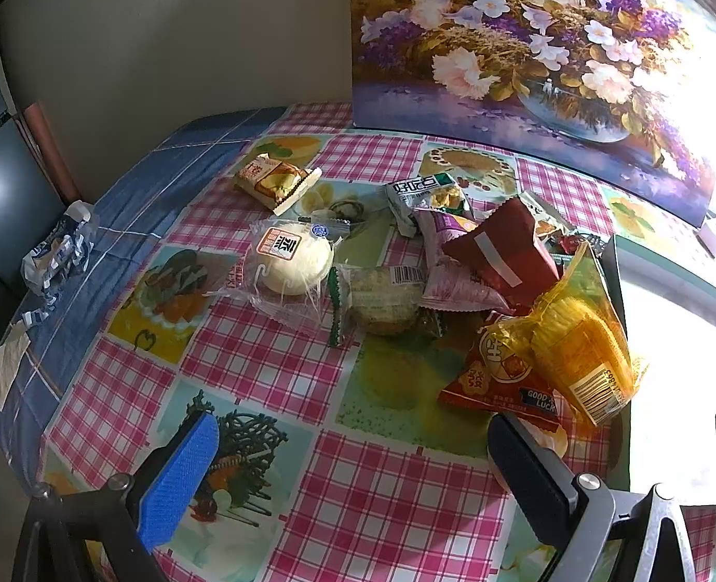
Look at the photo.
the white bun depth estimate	21.2 cm
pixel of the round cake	(384,298)
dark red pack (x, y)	(503,251)
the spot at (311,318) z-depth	23.2 cm
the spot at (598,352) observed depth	11.9 cm
